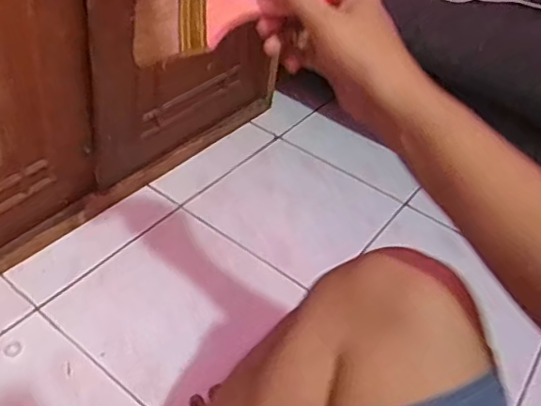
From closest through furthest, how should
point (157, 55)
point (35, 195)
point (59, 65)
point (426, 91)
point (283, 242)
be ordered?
1. point (426, 91)
2. point (157, 55)
3. point (59, 65)
4. point (35, 195)
5. point (283, 242)

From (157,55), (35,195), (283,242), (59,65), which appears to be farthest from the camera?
(283,242)

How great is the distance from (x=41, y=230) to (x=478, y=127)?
2.516ft

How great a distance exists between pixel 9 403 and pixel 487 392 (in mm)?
582

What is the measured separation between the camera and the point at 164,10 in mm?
475

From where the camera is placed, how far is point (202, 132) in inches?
46.66

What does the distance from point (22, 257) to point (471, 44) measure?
970 millimetres

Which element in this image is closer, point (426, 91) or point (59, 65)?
point (426, 91)

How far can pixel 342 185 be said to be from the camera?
1133 millimetres

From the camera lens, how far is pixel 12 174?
0.845 m

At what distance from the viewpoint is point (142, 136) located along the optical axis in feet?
3.423

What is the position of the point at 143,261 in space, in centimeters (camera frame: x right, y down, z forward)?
(-20.5, 9.1, 94.9)

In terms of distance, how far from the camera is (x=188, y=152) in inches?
46.10

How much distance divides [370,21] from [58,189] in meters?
0.681

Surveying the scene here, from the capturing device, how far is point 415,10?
1.281 meters

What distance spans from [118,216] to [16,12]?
0.409m

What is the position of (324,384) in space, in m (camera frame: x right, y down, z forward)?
(0.045, 0.149, 0.513)

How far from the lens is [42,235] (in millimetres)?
958

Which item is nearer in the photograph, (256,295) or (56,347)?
(56,347)

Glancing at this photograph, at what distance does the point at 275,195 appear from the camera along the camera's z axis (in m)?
1.091

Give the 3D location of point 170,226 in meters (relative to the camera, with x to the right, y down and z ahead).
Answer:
(-0.174, 0.039, 1.022)

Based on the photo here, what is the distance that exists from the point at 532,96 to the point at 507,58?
0.892 feet
